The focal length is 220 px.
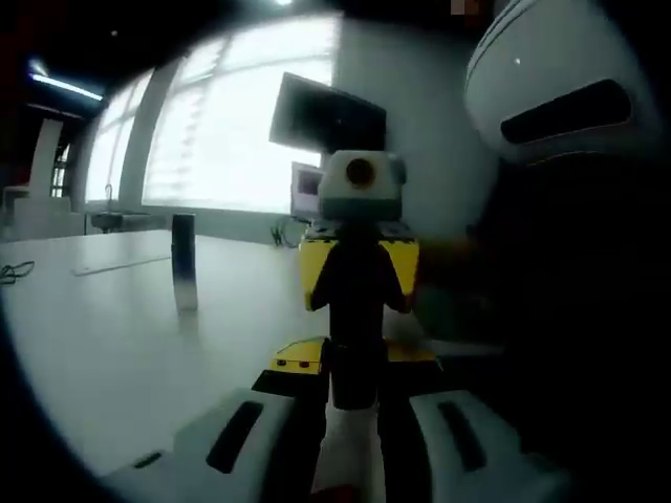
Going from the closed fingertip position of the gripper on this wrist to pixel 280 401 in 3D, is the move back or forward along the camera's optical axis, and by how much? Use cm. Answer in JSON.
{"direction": "back", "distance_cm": 6.7}

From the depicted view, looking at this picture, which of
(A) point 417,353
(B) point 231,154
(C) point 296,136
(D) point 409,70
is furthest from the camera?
(B) point 231,154

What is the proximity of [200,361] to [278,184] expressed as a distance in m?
1.285

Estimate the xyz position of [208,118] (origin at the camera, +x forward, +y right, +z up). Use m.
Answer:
(1.339, -1.076, 0.999)

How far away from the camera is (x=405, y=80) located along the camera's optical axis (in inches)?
43.73

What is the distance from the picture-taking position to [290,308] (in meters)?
0.315

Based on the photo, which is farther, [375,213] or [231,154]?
[231,154]

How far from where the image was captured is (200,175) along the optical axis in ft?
4.513

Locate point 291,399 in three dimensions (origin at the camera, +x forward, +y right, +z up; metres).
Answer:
(0.059, -0.017, -0.052)

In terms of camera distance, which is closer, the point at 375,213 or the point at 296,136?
the point at 375,213

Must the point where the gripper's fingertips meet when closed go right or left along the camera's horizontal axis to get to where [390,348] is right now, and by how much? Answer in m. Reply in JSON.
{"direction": "right", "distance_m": 0.025}

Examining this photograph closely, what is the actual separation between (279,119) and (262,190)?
1.949ft

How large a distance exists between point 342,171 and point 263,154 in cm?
134.0

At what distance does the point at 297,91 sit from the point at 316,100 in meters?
0.101

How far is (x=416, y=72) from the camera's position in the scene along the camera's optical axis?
1095 millimetres

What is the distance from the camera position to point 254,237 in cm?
136.3

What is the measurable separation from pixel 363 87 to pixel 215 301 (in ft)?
4.653

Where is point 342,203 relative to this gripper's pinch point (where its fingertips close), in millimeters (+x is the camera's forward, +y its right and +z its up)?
(70, 3, 85)

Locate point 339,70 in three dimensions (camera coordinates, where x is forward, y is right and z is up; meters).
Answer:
(1.175, -0.020, 1.170)

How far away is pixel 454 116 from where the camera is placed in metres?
1.093

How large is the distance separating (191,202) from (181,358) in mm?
1662

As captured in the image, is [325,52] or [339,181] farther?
[325,52]

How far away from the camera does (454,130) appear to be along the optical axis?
110.3 centimetres

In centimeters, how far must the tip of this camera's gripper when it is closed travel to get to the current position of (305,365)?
4.5

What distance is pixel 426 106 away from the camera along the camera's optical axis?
111.5 centimetres

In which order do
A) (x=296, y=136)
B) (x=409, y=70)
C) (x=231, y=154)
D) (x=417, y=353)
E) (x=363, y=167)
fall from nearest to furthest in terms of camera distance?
(x=417, y=353) < (x=363, y=167) < (x=296, y=136) < (x=409, y=70) < (x=231, y=154)

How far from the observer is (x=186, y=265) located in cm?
22.5
